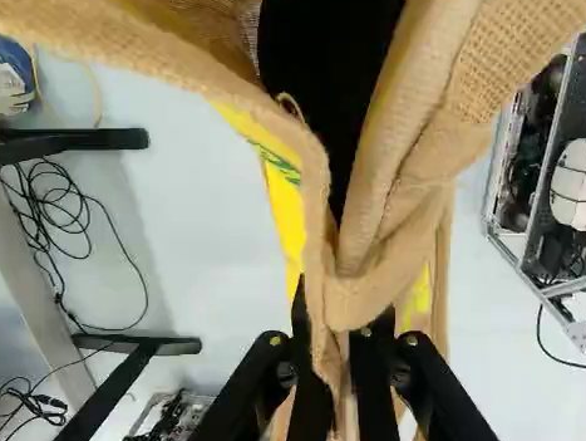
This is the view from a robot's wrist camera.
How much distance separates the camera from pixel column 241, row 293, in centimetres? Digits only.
125.6
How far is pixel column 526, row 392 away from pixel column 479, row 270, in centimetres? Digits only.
66.9
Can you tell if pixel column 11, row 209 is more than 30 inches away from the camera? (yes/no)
yes
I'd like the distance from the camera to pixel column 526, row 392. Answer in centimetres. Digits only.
114.0
